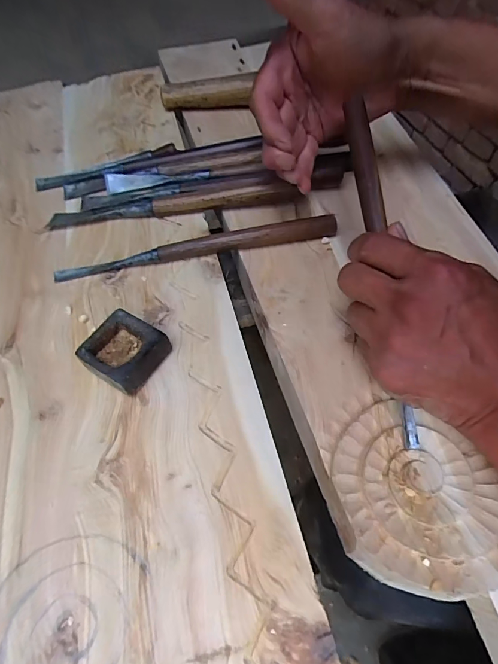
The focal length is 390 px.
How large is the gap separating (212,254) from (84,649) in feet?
0.915

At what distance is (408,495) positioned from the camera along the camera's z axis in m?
0.235

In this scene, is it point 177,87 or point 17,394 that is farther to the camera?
point 177,87

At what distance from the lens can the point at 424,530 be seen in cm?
22.5

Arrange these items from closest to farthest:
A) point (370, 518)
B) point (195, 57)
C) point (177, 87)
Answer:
point (370, 518) < point (177, 87) < point (195, 57)

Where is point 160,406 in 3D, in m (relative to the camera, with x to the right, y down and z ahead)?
(-0.062, 0.053, 0.273)

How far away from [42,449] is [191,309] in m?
0.146

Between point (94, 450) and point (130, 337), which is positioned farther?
point (130, 337)

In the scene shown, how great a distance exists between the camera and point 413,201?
37.4cm

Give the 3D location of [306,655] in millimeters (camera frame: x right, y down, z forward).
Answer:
(29, 163, 196)

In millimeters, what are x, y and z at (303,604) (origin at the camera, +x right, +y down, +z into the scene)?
(29, 146, 207)

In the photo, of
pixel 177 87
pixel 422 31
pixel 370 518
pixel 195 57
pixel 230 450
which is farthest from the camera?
pixel 195 57

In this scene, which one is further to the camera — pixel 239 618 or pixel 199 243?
pixel 199 243

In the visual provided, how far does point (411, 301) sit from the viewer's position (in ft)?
0.705

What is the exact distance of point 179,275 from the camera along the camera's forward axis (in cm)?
33.5

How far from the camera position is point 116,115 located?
48.0cm

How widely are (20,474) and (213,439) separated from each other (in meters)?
0.129

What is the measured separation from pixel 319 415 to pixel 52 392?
0.640 feet

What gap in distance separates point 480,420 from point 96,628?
24.3 centimetres

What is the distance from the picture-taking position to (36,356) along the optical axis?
0.305m

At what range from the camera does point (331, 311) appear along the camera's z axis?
30.8 cm

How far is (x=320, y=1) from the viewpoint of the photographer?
25.6 centimetres

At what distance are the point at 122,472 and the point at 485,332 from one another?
23.4 cm
